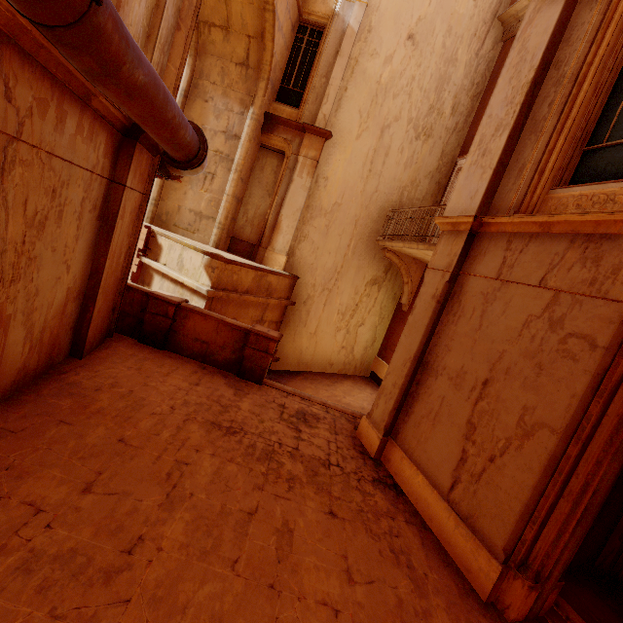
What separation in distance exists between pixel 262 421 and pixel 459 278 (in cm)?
431

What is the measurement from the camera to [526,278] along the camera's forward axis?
427cm

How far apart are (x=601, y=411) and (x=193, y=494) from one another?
4583 mm

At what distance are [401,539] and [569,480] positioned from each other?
213 centimetres

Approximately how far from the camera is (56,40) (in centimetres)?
200

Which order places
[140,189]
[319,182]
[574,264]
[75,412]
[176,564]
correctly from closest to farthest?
[176,564] → [574,264] → [75,412] → [140,189] → [319,182]

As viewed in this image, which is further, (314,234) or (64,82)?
(314,234)

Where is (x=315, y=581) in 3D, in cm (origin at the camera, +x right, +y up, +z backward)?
(4, -274, -316)

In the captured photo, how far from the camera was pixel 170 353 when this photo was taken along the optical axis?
708 centimetres

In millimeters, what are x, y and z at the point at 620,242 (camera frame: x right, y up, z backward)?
(3382, 751, -3408)

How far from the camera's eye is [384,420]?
19.2 ft

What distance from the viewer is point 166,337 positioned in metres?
7.07

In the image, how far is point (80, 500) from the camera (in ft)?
10.2

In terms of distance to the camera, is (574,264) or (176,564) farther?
(574,264)

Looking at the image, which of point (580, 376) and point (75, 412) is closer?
point (580, 376)

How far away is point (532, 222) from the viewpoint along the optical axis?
169 inches

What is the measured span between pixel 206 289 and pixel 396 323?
7.18 metres

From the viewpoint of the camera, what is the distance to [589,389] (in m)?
3.32

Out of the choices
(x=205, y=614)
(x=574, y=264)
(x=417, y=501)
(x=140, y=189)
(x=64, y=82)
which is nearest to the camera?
(x=205, y=614)

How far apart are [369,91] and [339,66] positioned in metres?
1.21

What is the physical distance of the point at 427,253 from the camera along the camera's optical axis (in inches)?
352

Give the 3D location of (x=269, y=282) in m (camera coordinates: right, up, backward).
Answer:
(-1.34, 0.91, -9.85)

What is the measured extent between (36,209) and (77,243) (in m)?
1.19
